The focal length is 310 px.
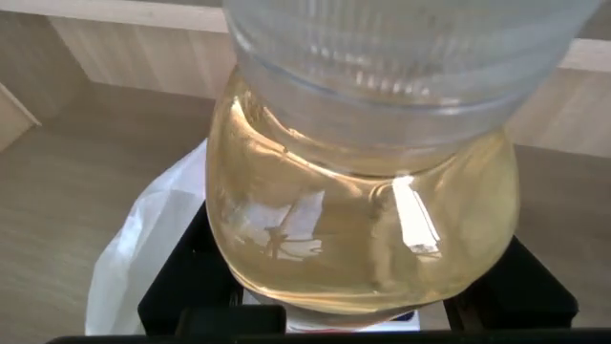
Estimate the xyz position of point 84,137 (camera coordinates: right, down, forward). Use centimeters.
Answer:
(-41.9, -6.5, 57.9)

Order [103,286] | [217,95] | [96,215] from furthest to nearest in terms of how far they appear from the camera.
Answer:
[217,95] > [96,215] > [103,286]

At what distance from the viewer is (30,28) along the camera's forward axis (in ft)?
1.815

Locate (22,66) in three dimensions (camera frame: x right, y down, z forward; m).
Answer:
(-0.514, -0.191, 0.553)

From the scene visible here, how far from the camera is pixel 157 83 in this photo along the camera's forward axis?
2.131 ft

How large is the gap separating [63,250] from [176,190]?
0.213 metres

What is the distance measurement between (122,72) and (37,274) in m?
0.425

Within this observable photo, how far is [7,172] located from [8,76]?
0.554 ft

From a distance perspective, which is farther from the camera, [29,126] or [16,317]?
[29,126]

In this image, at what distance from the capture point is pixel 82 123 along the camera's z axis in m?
0.604

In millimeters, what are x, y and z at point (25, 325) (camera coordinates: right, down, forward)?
(-345, 190, 375)

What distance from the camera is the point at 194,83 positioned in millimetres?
621

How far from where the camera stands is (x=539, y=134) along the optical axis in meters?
0.493

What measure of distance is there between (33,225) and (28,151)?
0.603 feet

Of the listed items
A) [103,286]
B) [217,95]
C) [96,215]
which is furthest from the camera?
[217,95]

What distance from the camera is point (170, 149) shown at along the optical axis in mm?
550

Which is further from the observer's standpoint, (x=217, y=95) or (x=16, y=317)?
(x=217, y=95)

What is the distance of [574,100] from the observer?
43.9 centimetres

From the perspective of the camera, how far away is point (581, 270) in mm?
380

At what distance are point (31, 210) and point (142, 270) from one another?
0.922 feet

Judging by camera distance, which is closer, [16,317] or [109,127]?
[16,317]

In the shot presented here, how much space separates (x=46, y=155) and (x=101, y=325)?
41.8 cm

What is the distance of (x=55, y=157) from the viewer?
54.9 cm
